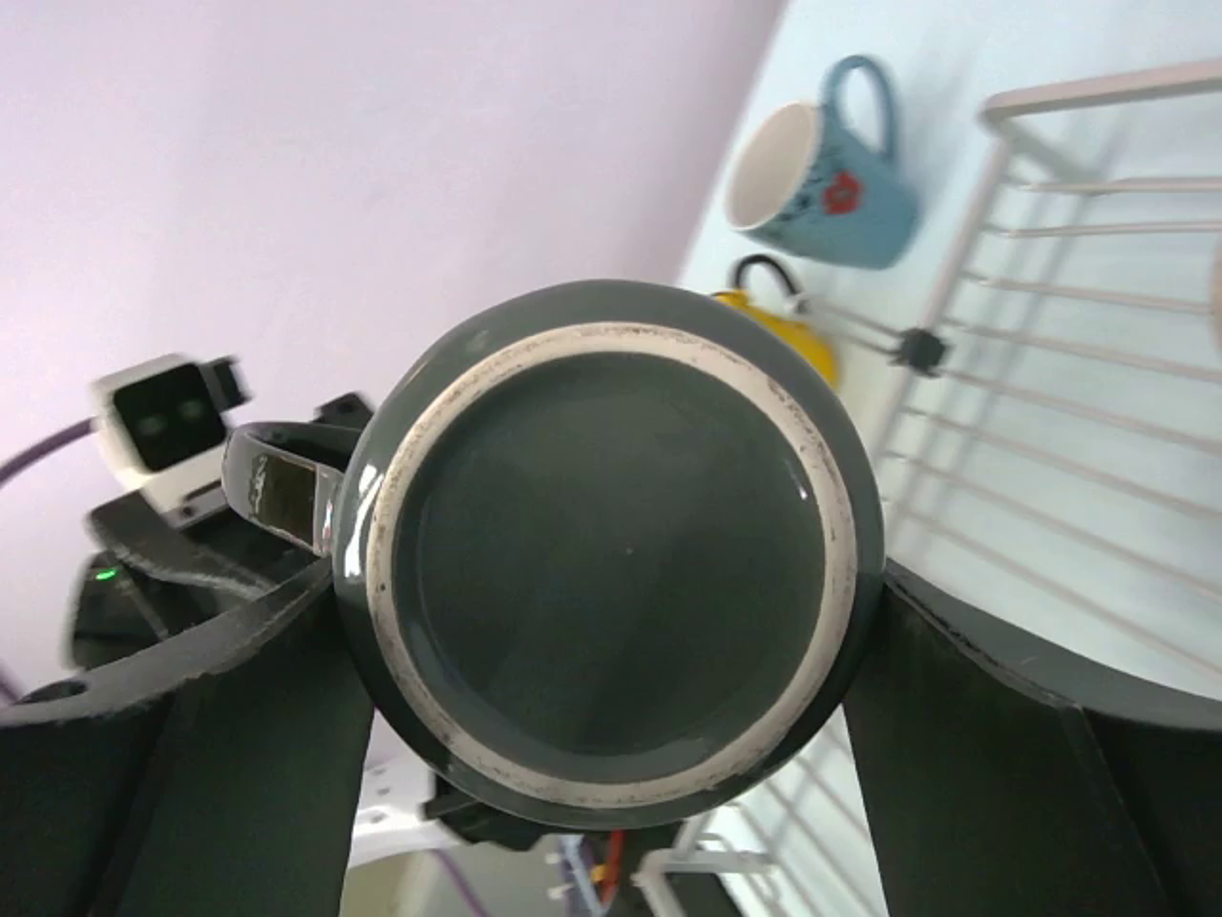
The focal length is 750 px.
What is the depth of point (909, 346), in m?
0.357
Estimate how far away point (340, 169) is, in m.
0.654
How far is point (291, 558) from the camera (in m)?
0.313
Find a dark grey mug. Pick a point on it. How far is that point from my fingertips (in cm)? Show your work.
Where the fingertips would meet: pixel (613, 547), depth ≈ 14.9 cm
Dark grey mug: pixel (600, 530), depth ≈ 10.6 cm
Ahead = object depth - fingertip depth = 10.6 - 14.9 = -4.3 cm
Right of the fingertips ≈ -0.1 cm
Down from the fingertips ≈ -0.7 cm
Total distance = √(ahead² + right² + down²) = √((-4.3)² + (-0.1)² + (-0.7)²) = 4.4 cm
